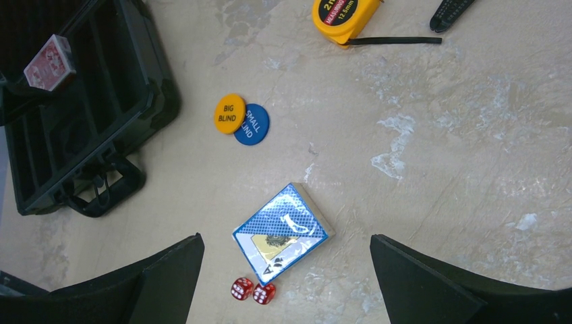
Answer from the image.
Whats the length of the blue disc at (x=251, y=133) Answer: 4.7 cm
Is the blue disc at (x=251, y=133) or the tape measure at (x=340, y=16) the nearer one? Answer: the tape measure
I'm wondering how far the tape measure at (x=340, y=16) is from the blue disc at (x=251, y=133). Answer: 15.3 cm
